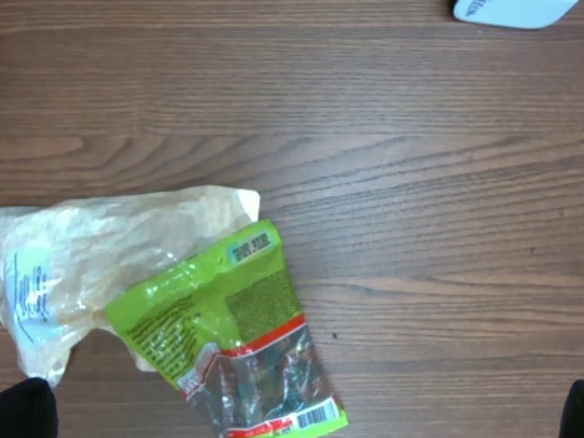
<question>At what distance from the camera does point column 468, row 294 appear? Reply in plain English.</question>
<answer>The camera sees point column 468, row 294 at a depth of 41.1 centimeters.</answer>
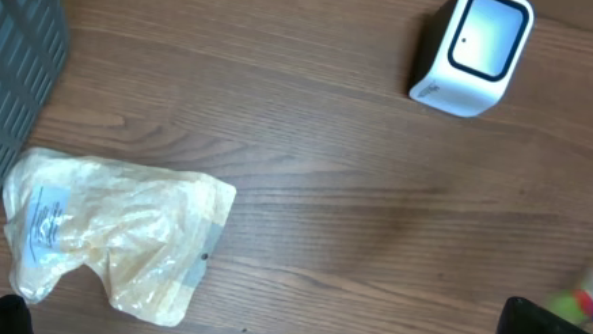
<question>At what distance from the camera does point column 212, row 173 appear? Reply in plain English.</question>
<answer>The camera sees point column 212, row 173 at a depth of 46.7 centimeters.</answer>
